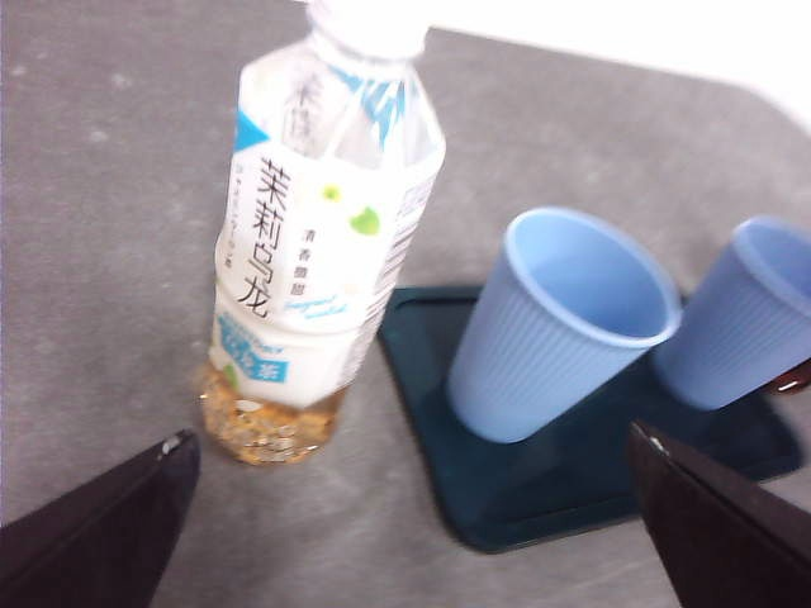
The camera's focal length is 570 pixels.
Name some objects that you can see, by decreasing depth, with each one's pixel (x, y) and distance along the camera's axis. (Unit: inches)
blue plastic cup: [748, 323], 12.8 in
dark green tray: [572, 476], 12.2 in
blue plastic cup: [569, 300], 12.0 in
plastic tea bottle: [338, 153], 6.0 in

